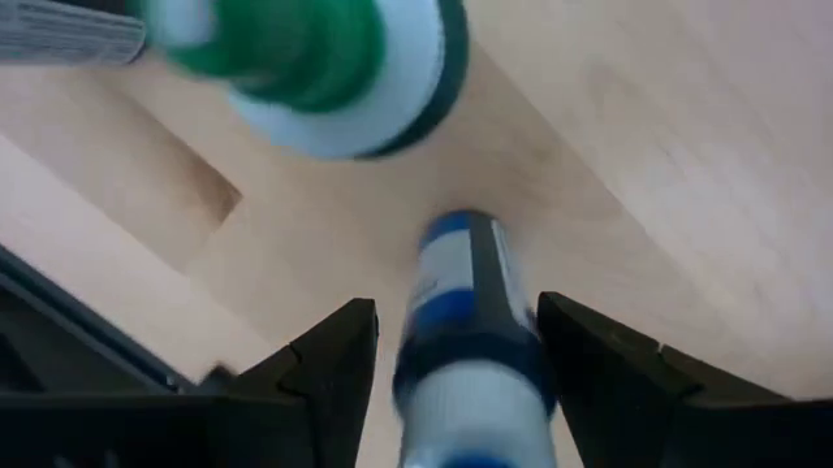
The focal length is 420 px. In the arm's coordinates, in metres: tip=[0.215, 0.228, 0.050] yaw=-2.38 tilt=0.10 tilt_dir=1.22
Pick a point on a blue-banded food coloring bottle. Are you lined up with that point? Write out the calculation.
Blue-banded food coloring bottle: at (465, 312)
Going straight down, the gripper lands at: (460, 306)
Offset right in the image ≈ 0.000 m
Offset up in the image ≈ 0.008 m
Image right, in the arm's axes = (cos(yaw), sin(yaw)) = (cos(-2.38), sin(-2.38)) = (-0.724, -0.690)
Image up, in the arm's axes = (-sin(yaw), cos(yaw)) = (0.690, -0.724)
Move = offset right × image right + offset up × image up = 0.000 × (-0.724, -0.690) + 0.008 × (0.690, -0.724) = (0.006, -0.006) m
New position = tip + move = (0.215, 0.228) + (0.006, -0.006) = (0.221, 0.222) m
Length of the move = √(0.006² + (-0.006)²) = 0.008 m
Lined up (within 0.02 m)? 0.008 < 0.02, so yes
